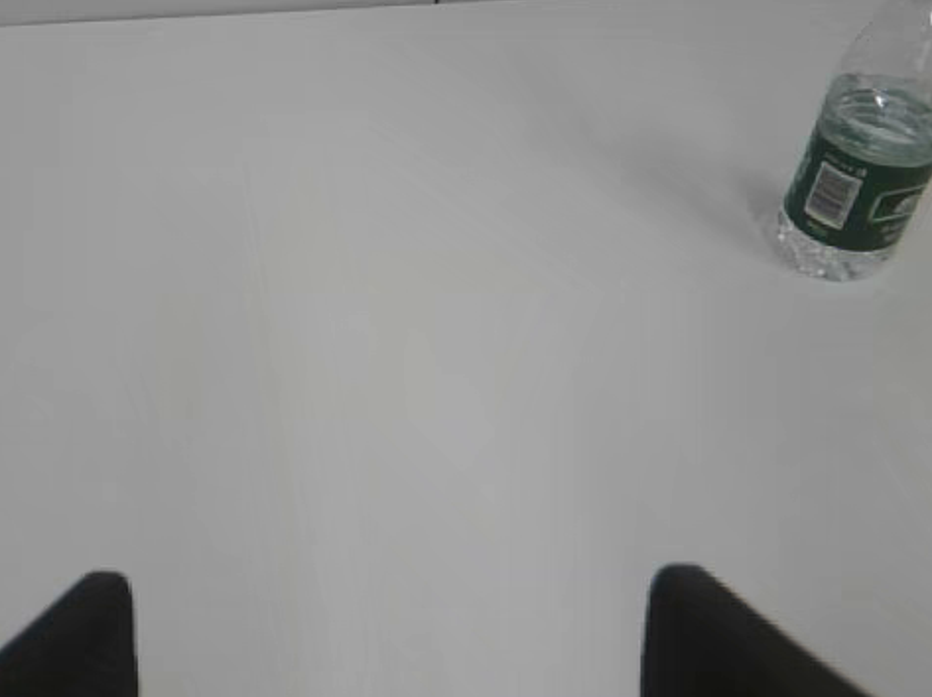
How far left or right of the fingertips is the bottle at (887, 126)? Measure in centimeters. Right: 23.5 cm.
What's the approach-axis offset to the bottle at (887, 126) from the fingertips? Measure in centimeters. 36.2 cm.
